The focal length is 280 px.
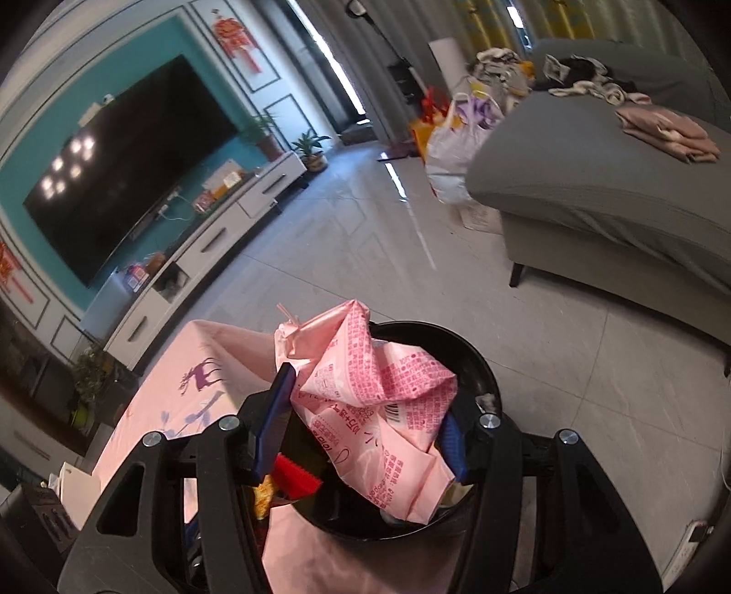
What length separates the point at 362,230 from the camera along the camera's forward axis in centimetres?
127.6

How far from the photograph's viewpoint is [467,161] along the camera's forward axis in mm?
700

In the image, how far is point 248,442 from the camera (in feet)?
0.225

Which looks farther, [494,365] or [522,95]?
[522,95]

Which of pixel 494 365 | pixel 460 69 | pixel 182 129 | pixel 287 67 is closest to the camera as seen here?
pixel 494 365

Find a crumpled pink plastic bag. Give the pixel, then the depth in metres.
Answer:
[379,402], 0.079 metres

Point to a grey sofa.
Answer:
[617,183]

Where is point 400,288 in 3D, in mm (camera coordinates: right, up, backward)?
(126, 28, -921)

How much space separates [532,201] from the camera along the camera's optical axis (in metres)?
0.411

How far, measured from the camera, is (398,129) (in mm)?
1804

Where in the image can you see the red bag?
[297,478]

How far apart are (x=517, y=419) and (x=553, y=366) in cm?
14.8

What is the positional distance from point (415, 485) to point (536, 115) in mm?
790

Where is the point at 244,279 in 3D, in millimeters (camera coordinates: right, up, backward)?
(-690, 101, -1550)

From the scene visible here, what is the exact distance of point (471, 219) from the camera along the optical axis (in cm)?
89.5

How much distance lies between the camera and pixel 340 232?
53.48 inches

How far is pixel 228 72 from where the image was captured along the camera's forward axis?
60.27 inches

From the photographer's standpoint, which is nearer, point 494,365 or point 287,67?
point 494,365

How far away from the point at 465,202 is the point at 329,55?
89.73 inches

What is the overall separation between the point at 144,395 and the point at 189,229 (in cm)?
159.5
